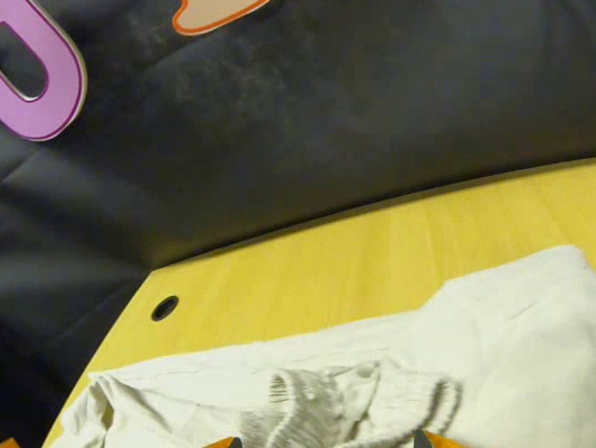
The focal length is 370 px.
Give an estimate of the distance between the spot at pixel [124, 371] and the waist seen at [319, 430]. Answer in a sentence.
Between the spot at pixel [124, 371] and the waist seen at [319, 430], the distance is 36.8 cm.
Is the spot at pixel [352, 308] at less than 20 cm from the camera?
No.
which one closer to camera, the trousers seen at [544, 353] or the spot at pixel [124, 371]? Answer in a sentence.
Between the trousers seen at [544, 353] and the spot at pixel [124, 371], the one that comes first in depth is the trousers seen at [544, 353].
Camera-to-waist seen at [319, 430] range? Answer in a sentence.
From where the picture was taken, the waist seen at [319, 430] is about 17.0 cm away.
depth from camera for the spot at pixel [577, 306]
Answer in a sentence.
The spot at pixel [577, 306] has a depth from the camera of 16.5 cm.
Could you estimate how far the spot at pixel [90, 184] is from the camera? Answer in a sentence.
The spot at pixel [90, 184] lies at roughly 48.9 cm from the camera.
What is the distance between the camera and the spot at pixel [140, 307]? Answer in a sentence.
The range from the camera to the spot at pixel [140, 307] is 58.2 cm.
